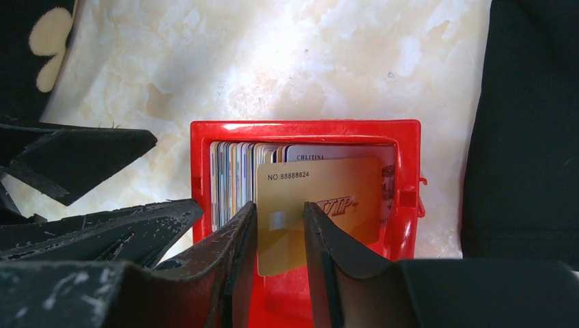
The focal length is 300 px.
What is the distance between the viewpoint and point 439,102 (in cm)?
19.2

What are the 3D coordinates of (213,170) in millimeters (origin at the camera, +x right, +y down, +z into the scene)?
(-43, 3, 167)

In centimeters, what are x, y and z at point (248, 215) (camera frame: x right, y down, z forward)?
(-1.7, 2.0, 12.1)

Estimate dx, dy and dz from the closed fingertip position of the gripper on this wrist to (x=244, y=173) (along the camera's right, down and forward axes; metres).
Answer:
(-0.021, -0.016, 0.012)

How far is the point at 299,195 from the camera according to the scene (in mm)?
142

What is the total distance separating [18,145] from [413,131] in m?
0.22

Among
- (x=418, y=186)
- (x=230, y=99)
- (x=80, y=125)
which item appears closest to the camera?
(x=418, y=186)

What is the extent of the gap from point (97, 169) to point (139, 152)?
30mm

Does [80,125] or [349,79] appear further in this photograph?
[80,125]

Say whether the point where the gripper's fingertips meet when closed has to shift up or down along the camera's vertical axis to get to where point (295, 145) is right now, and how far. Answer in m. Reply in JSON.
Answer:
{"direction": "up", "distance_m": 0.031}

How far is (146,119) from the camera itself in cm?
27.7

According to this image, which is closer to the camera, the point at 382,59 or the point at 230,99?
the point at 382,59

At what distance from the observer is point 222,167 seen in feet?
0.54

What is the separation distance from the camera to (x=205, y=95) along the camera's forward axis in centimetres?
25.2

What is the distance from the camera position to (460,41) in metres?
0.18

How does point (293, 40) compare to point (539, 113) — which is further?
point (293, 40)

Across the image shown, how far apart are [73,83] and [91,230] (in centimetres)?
25.7

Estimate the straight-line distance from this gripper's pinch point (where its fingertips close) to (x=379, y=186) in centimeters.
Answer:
5.9

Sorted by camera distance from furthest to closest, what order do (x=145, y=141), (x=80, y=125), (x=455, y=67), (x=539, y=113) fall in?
(x=80, y=125)
(x=145, y=141)
(x=455, y=67)
(x=539, y=113)

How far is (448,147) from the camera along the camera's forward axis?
19.2cm

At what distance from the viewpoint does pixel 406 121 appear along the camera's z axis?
0.13 meters

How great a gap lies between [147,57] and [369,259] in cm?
27.5

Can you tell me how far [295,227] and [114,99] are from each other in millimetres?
247

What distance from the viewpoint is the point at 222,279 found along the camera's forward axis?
71mm

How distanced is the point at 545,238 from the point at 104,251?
23.4 cm

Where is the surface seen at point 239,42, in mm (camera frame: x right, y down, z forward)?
(-41, -99, 237)

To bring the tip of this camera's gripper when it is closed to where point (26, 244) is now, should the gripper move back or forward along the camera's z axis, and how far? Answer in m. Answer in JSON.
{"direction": "back", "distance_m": 0.039}
